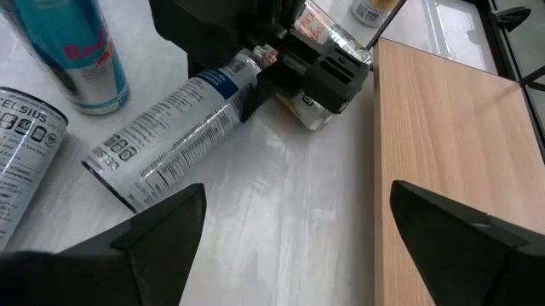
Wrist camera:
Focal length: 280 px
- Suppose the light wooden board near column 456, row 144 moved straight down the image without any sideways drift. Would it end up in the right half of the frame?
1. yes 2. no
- 1. yes
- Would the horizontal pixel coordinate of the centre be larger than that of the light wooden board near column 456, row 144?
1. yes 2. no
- 2. no
